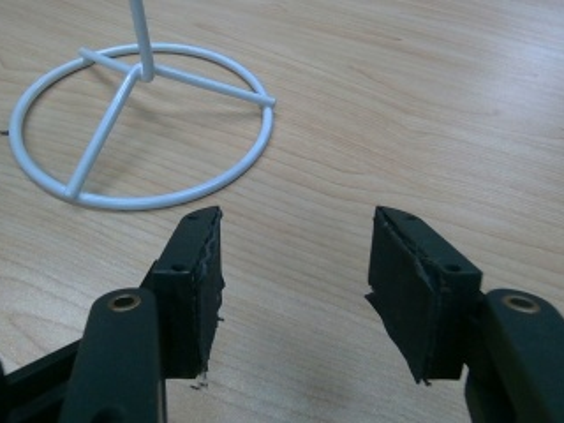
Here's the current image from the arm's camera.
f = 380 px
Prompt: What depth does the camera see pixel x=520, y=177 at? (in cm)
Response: 20.7 cm.

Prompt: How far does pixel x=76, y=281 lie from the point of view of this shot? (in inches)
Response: 5.6 in.

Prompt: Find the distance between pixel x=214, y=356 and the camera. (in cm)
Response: 13.2 cm.

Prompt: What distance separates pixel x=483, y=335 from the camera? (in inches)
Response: 2.7 in.

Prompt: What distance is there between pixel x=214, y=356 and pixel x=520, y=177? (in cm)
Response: 18.0 cm.

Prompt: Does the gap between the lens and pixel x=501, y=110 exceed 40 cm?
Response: Nope.

